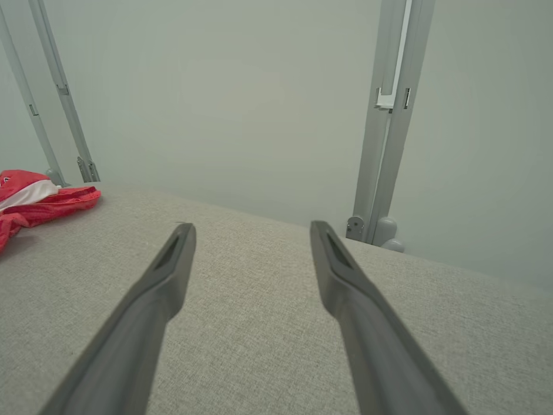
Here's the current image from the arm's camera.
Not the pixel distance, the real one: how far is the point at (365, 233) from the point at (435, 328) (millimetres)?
432 mm
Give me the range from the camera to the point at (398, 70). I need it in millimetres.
519 mm
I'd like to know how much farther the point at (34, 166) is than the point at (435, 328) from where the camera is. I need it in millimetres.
608 mm
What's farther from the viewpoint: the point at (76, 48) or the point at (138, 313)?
the point at (76, 48)
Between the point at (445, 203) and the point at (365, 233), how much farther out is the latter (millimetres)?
93 mm
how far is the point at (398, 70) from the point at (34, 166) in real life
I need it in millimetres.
1064 mm
